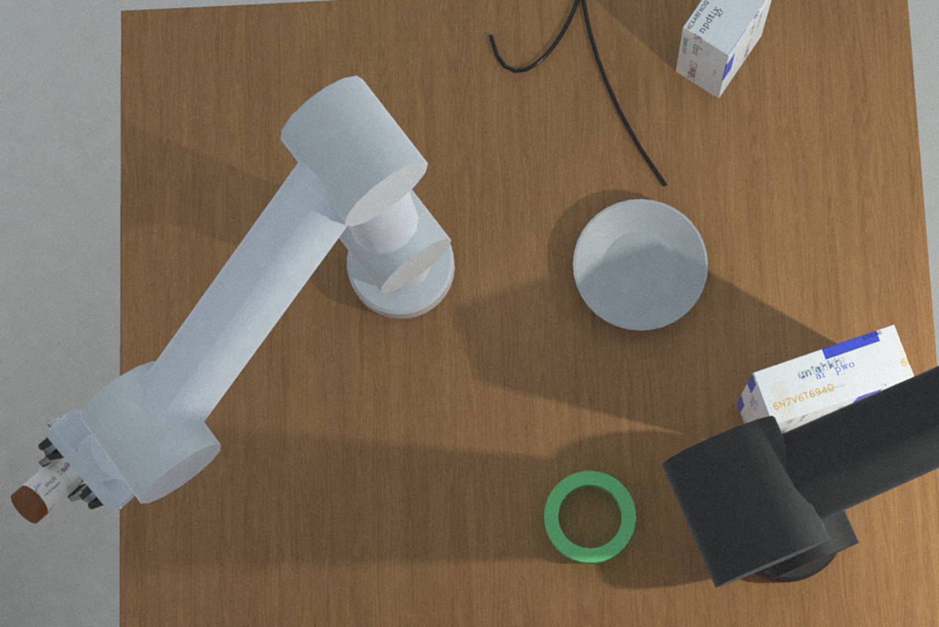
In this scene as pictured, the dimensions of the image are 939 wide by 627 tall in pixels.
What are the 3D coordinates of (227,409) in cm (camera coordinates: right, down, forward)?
(-29.9, 11.8, 244.6)

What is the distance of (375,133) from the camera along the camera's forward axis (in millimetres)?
1908

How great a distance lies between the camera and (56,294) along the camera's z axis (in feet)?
11.236

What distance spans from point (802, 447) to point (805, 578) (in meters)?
0.707

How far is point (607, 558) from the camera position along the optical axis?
93.03 inches

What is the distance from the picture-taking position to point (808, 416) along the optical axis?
222.7 centimetres

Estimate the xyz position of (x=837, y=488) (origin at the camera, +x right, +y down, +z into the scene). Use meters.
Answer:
(0.313, 0.149, 1.690)

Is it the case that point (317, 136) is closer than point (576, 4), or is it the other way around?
point (317, 136)

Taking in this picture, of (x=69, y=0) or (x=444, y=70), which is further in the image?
(x=69, y=0)

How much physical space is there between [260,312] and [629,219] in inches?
25.36

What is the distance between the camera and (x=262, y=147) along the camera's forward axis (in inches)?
98.82

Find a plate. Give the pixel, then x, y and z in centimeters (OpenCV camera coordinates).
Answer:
(640, 264), at (21.1, -6.0, 245.2)

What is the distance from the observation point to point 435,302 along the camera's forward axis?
243.8 centimetres

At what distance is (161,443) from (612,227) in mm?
711

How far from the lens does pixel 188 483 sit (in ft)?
7.973

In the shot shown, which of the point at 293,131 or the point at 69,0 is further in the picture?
the point at 69,0

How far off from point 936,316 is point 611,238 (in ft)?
3.534

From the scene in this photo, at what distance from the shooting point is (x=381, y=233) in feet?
6.994
